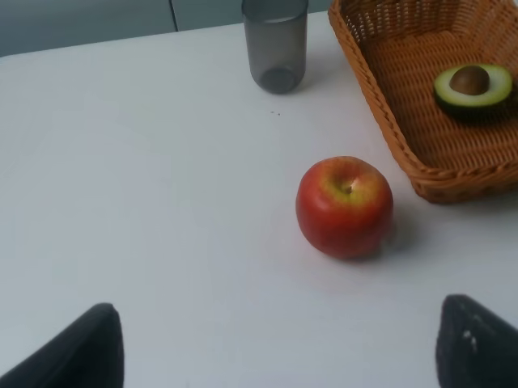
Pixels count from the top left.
estimated width of the apple: 80 mm
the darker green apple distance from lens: not in the image
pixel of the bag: can't see any bag
basket in view: yes
